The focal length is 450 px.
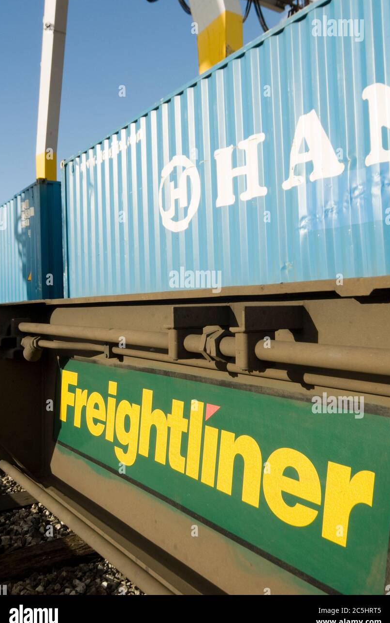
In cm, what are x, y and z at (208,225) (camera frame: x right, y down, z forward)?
(13, -85, 444)

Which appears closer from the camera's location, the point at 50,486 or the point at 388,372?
the point at 388,372

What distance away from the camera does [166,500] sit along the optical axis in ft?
12.2

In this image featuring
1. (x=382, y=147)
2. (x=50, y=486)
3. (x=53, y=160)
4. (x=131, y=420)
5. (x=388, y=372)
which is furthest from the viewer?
(x=53, y=160)

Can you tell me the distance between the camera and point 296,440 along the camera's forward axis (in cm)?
278

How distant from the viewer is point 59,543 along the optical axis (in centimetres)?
477

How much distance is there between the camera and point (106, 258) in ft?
19.3

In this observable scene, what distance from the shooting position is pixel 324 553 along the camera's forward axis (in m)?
2.56

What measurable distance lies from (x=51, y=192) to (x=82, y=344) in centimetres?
480

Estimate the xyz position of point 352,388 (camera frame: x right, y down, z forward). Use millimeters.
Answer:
(862, 424, 2470)

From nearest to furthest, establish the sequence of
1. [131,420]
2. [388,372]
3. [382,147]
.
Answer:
1. [388,372]
2. [382,147]
3. [131,420]

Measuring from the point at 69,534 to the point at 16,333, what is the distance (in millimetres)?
2417

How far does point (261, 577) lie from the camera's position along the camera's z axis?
2920 mm

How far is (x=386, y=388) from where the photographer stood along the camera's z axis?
7.65 feet

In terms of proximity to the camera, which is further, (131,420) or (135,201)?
(135,201)

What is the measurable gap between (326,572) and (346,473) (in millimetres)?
587

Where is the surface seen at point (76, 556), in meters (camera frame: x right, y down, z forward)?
(-1.19, 2.44, 4.52)

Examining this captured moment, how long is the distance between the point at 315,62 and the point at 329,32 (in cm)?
25

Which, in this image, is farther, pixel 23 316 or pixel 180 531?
pixel 23 316

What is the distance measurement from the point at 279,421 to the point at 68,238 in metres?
4.95

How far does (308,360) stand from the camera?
239 centimetres

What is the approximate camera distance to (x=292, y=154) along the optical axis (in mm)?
3735

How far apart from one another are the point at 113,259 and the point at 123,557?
11.3ft
